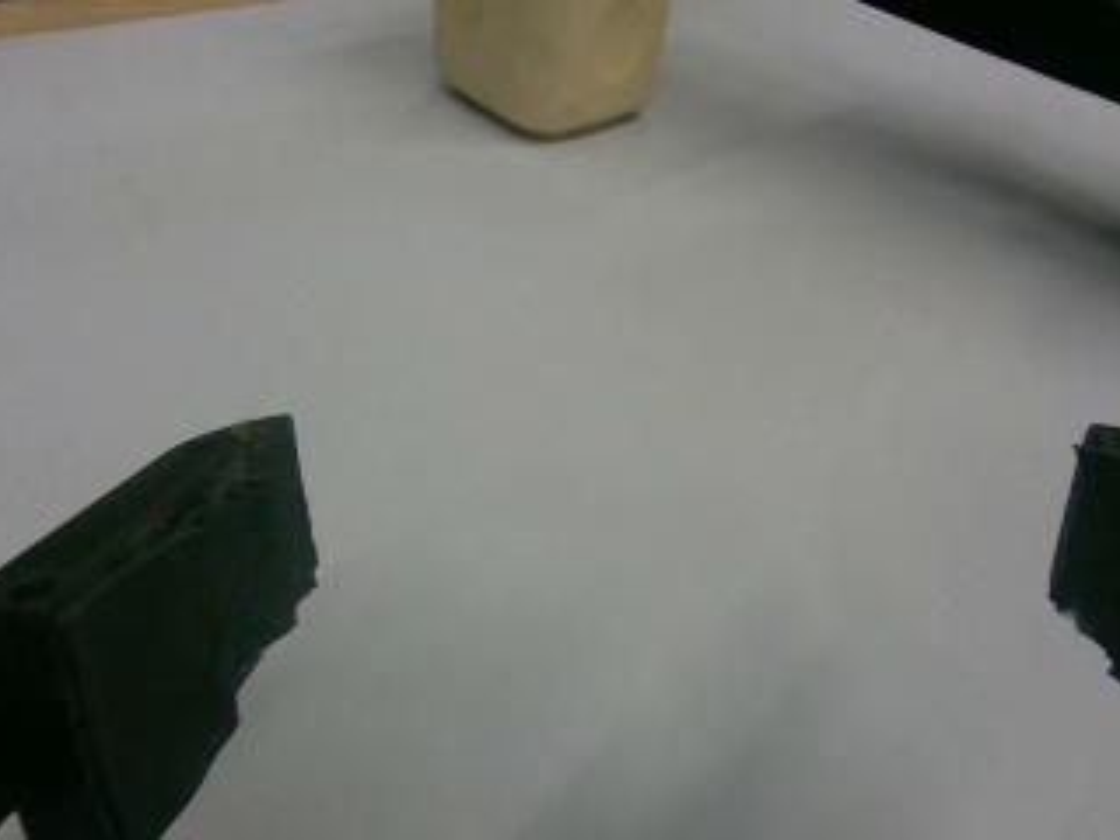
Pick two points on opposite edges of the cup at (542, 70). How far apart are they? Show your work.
Actual span: about 9.7 cm
Edge pixels: (439, 70), (656, 70)
Span in the image = 656 - 439 = 217 px
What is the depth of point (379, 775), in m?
0.14
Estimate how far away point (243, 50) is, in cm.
34.9
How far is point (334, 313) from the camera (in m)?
0.23
